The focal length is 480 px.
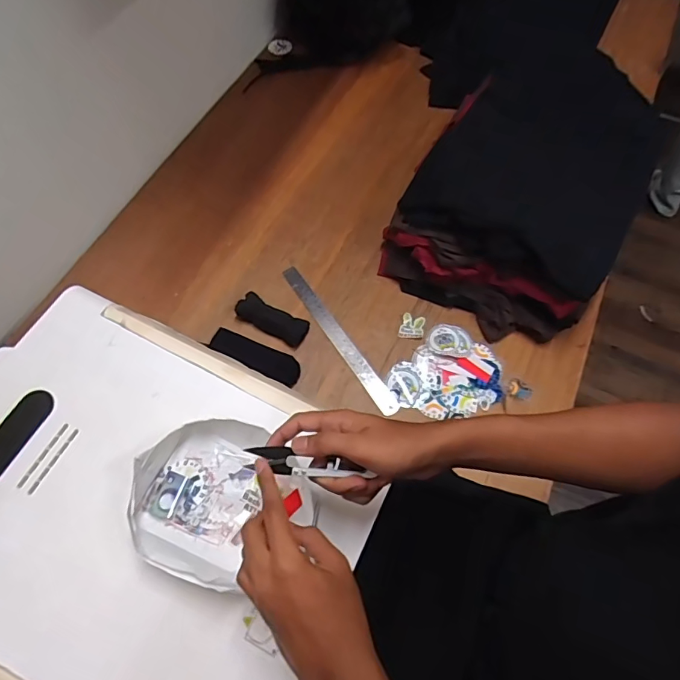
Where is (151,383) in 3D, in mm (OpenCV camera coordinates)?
(-235, 54, 593)

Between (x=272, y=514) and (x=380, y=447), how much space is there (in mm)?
103

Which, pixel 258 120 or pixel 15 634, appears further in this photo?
pixel 258 120

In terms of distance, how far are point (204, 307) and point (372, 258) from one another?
0.316 m

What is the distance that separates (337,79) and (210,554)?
98.8 cm

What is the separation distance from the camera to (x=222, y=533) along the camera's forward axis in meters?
0.515

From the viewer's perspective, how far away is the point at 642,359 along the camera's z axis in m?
1.666

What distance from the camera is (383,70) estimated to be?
1.078m

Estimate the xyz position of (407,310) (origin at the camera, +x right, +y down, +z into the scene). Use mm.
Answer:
(121, -54, 852)

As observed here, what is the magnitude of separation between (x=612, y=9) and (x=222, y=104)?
112.3cm

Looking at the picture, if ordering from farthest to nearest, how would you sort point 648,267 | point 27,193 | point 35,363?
point 648,267, point 27,193, point 35,363

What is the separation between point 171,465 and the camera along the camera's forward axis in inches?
21.44

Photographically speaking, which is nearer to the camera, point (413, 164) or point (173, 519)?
point (173, 519)

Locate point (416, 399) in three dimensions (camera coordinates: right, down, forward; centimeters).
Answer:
(12.3, 9.6, 76.5)

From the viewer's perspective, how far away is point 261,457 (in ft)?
1.404

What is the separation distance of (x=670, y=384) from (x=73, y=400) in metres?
1.780

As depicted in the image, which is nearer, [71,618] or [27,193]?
[71,618]

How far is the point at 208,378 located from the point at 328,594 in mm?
319

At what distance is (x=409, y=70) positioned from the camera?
1092mm

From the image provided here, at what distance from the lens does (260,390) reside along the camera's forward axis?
0.594 m

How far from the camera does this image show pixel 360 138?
1.011 metres

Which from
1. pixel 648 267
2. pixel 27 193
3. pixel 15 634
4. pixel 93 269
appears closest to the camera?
pixel 15 634

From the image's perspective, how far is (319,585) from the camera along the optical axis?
359 mm
